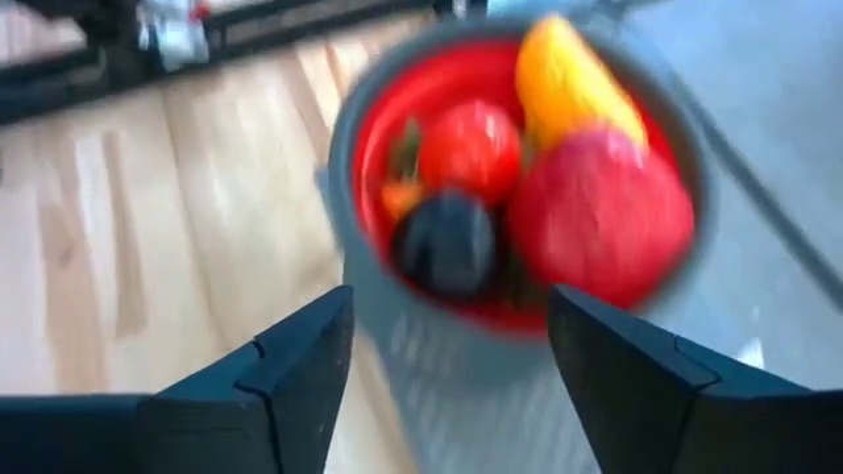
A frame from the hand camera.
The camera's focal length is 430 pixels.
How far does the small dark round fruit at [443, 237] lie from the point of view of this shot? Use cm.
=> Close to 19.4 cm.
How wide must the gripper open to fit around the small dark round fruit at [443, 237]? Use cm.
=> That'd be about 5.0 cm.
